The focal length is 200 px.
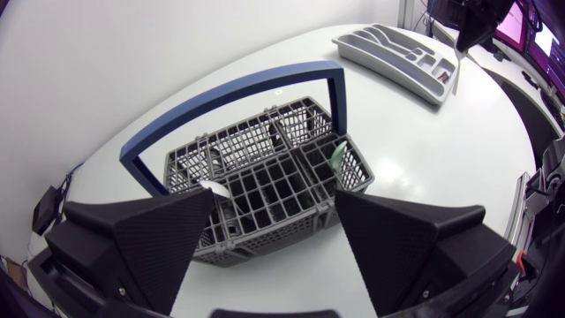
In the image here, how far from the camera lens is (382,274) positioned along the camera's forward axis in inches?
2.23

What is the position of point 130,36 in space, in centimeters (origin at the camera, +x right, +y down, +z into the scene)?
(-40.4, -30.2, 39.3)

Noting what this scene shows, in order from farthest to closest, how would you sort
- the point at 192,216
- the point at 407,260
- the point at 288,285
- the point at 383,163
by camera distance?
the point at 383,163
the point at 288,285
the point at 192,216
the point at 407,260

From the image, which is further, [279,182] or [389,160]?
[389,160]

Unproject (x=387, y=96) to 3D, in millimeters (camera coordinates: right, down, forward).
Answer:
(267, -112, 412)

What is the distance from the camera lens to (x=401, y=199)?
10.48 inches

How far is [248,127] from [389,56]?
0.477 metres

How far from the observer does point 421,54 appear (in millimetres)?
458

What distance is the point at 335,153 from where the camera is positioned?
182 millimetres

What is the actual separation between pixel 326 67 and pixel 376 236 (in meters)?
0.127

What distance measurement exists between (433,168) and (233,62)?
26.12 inches

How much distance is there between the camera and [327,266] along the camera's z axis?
0.231 m

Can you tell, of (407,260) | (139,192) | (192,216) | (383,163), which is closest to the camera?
(407,260)

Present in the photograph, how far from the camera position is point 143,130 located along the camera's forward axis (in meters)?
0.137

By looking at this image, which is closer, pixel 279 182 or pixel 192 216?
pixel 192 216

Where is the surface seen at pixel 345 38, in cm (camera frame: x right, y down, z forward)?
(22.4, -33.1, 53.8)

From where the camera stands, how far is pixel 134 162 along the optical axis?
14.1 cm

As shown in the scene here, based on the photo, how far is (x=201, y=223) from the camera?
0.295 feet

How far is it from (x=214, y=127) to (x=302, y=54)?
0.370 metres

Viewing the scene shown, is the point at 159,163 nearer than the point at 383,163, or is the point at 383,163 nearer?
the point at 383,163

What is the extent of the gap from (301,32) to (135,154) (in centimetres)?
78.0

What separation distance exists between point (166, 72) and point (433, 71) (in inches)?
31.73

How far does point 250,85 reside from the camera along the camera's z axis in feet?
0.443
